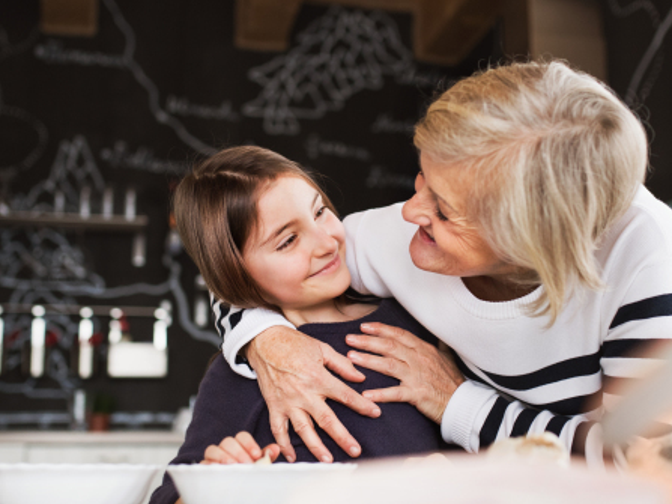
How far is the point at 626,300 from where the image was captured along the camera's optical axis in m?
0.93

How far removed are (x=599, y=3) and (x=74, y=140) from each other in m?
2.43

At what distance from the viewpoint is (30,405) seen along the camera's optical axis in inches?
137

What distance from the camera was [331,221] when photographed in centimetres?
125

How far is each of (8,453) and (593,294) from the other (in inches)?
105

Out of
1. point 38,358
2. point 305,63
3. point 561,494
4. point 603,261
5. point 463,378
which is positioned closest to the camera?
point 561,494

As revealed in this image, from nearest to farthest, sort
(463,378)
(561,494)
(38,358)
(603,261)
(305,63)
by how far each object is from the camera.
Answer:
(561,494)
(603,261)
(463,378)
(38,358)
(305,63)

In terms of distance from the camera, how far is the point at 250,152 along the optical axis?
1.27 m

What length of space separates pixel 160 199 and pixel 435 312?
2.79 metres

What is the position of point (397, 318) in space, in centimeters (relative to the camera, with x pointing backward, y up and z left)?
(-127, -11, -10)

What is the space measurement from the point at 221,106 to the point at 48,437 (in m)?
1.83

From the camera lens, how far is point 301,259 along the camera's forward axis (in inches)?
46.5

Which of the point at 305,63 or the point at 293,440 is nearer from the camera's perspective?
the point at 293,440

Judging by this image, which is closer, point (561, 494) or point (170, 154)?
point (561, 494)

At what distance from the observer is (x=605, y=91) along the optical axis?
908 mm

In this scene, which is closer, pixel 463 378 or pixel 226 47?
pixel 463 378

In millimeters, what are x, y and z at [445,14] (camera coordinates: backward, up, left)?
(-3819, 1161, -535)

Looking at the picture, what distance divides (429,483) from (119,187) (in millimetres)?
3673

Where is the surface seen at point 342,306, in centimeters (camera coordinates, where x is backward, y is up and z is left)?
(-136, -10, -1)

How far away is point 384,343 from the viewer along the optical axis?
117 cm

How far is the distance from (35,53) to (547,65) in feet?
11.2

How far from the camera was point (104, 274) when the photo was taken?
3.64 m

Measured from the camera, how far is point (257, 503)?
23.1 inches
